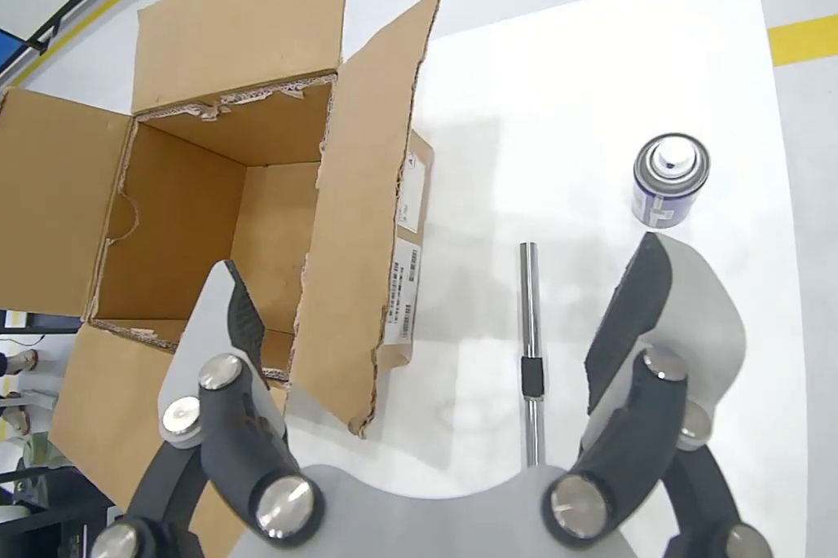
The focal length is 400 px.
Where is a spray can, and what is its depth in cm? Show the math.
Location: (668, 177)
Opposite edges: (634, 162), (696, 196)
Span in the image = √((696 − 634)² + (196 − 162)²) = 71 px
Real span ≈ 4.4 cm
Depth = focal length × real span ÷ span in the image = 400 × 4.4 ÷ 71 = 24.8 cm
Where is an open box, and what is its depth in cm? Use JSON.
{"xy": [244, 17], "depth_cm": 33.5}
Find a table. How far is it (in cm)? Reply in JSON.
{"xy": [675, 60], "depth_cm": 35.0}
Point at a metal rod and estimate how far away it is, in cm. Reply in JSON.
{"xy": [531, 311], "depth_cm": 35.9}
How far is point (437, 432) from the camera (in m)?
0.38
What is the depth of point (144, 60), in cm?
40.4
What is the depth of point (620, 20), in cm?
37.8
